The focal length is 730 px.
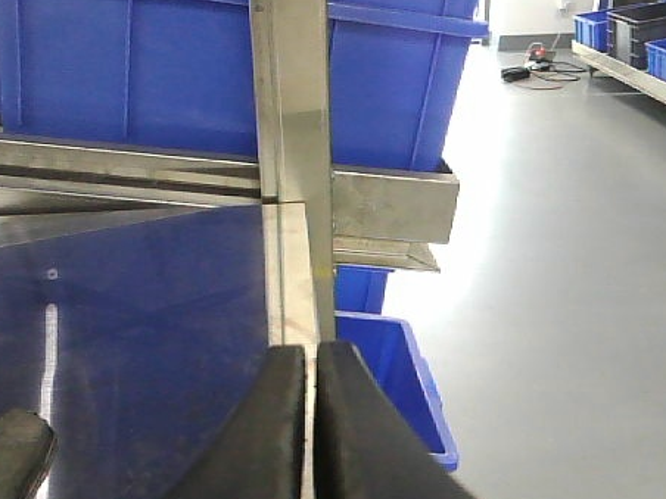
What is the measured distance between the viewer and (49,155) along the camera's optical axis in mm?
663

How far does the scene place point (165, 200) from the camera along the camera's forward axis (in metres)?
0.658

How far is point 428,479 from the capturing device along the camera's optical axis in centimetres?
8.0

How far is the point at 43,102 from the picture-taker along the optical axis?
0.688 metres

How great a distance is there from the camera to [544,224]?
260.0 centimetres

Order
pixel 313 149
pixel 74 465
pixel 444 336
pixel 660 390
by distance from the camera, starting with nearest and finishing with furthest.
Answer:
1. pixel 74 465
2. pixel 313 149
3. pixel 660 390
4. pixel 444 336

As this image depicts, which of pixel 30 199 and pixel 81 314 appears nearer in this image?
pixel 81 314

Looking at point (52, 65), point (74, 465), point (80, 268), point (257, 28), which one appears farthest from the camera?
point (52, 65)

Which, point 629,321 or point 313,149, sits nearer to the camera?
point 313,149

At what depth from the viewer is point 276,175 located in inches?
25.20

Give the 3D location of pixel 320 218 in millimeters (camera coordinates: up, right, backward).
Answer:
(28, -11, -654)

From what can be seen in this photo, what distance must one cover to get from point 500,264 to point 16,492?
213.3 centimetres

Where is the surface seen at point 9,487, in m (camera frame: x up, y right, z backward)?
(-0.103, -0.140, -0.319)

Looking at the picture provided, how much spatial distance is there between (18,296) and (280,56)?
27.5cm

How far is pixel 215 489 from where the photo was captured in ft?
0.257

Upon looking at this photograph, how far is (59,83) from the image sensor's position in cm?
68.2

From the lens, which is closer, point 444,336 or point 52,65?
point 52,65

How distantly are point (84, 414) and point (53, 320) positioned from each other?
0.107 metres

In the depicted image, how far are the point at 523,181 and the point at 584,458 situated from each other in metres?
1.565

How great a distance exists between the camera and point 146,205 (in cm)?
65.3

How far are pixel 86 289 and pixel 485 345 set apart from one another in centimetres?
156.1

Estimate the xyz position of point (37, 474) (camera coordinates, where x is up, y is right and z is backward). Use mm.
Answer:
(-103, -135, -336)

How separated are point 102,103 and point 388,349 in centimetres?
76.3
